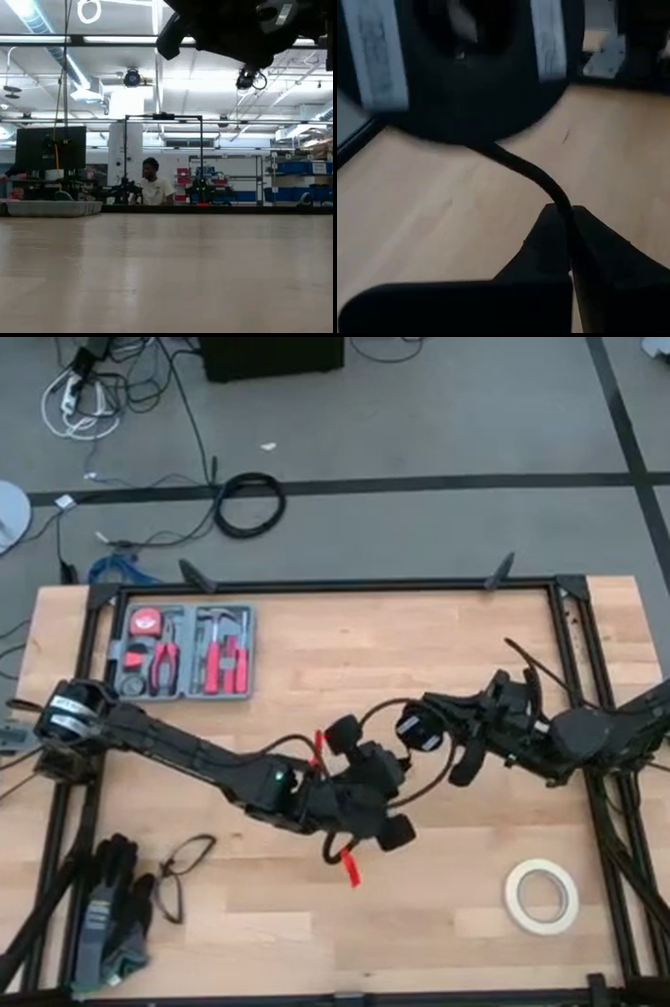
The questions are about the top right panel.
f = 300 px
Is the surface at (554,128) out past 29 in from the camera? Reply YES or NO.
NO
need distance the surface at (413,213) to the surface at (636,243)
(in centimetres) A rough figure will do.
~26 cm
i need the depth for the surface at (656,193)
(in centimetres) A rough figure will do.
~30 cm
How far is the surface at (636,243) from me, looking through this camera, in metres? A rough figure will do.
~0.27 m
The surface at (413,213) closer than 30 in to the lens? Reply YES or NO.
YES
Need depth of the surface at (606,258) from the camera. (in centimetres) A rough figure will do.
~7 cm
